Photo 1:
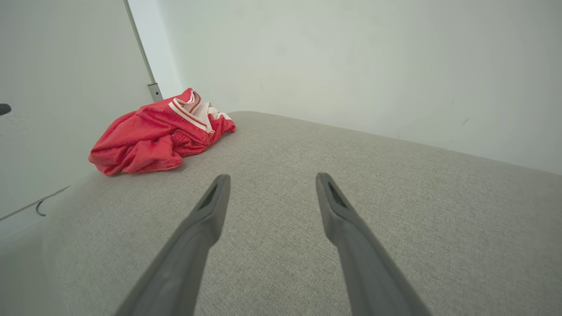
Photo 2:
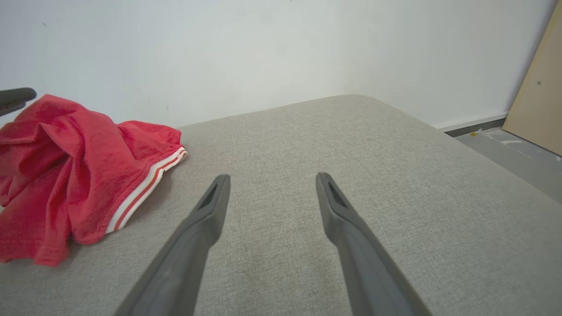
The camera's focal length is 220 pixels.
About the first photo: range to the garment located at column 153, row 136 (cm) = 36
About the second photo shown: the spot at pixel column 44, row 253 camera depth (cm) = 19
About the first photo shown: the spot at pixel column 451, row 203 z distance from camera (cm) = 22
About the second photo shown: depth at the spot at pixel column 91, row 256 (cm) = 20
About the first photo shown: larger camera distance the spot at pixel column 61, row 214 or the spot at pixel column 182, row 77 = spot at pixel column 182, row 77
